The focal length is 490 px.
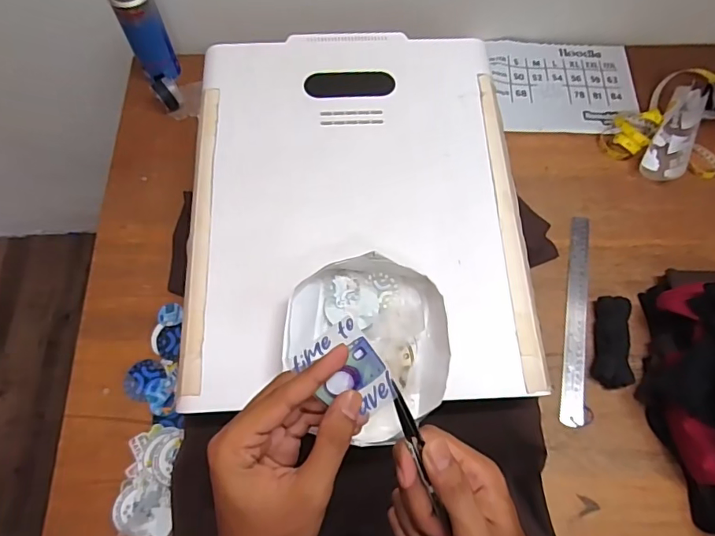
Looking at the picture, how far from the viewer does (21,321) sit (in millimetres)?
1580

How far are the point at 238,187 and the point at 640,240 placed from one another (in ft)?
2.059

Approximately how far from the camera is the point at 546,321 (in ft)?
2.401

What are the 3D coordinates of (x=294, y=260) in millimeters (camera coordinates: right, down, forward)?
(-75, -9, 582)

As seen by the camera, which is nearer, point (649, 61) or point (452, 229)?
point (452, 229)

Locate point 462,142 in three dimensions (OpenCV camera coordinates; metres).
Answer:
(0.137, -0.164, 0.640)

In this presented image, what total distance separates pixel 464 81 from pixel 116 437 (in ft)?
2.213

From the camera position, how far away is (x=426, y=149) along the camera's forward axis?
2.096 ft

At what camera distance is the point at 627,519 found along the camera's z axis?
634 mm

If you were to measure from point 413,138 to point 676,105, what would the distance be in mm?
527

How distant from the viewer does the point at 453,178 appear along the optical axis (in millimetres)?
622

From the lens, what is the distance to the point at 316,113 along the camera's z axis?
2.152 feet

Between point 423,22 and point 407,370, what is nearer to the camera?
point 407,370

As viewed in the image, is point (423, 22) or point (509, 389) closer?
point (509, 389)

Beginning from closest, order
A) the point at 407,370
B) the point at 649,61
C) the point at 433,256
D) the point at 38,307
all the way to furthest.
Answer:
the point at 407,370
the point at 433,256
the point at 649,61
the point at 38,307

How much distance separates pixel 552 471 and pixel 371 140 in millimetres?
494

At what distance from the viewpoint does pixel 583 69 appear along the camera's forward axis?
0.915 meters

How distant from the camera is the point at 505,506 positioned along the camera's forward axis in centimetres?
31.9

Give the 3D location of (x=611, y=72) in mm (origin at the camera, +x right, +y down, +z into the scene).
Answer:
(473, -363, 915)

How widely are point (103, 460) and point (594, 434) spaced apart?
655mm

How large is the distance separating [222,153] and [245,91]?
0.327ft

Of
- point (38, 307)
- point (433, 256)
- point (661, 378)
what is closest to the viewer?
point (433, 256)

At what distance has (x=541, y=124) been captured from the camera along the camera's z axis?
0.867m
